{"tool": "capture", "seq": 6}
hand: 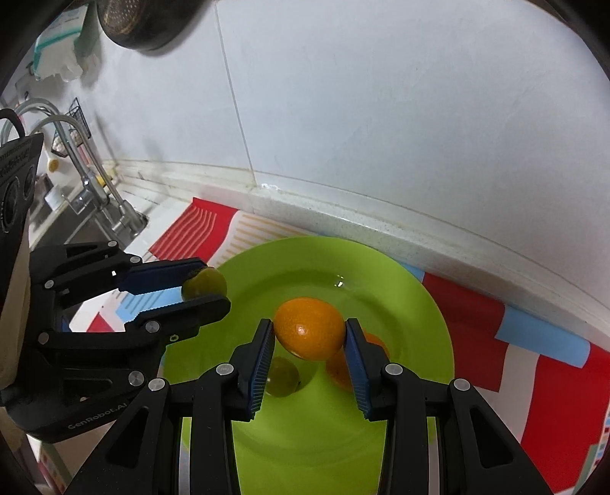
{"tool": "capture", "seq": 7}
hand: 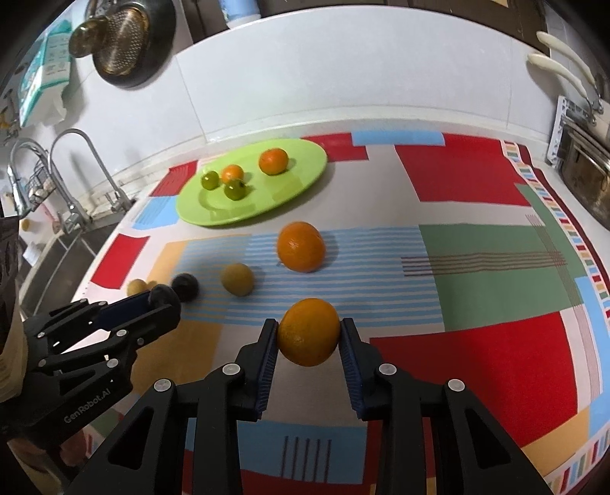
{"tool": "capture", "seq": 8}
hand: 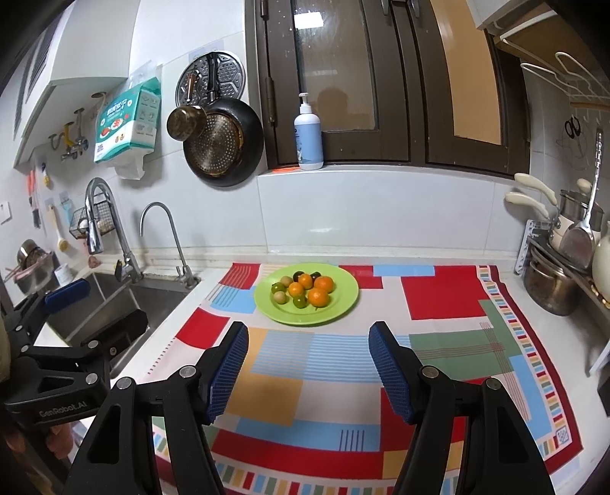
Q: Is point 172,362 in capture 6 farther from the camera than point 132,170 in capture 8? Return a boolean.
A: false
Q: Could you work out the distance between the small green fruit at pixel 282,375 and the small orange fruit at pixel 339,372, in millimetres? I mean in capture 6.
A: 36 millimeters
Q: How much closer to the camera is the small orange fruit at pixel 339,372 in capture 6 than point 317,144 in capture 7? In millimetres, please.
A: 210 millimeters
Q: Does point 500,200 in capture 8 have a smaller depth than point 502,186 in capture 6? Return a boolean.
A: false
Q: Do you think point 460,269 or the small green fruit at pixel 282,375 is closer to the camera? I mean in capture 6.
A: the small green fruit at pixel 282,375
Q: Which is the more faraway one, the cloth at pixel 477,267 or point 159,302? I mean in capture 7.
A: the cloth at pixel 477,267
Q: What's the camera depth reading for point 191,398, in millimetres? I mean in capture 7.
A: 61 millimeters
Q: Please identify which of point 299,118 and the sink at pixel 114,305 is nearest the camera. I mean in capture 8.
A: point 299,118
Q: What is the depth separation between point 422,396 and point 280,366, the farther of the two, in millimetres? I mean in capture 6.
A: 82 millimeters
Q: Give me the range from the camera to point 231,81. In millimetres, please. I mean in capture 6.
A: 150 millimeters
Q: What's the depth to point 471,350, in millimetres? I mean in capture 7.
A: 126 millimeters
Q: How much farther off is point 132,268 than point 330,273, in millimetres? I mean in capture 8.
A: 88 millimeters
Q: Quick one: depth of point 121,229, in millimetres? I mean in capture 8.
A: 587 millimeters
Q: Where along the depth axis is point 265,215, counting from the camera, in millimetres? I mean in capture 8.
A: 579 millimeters
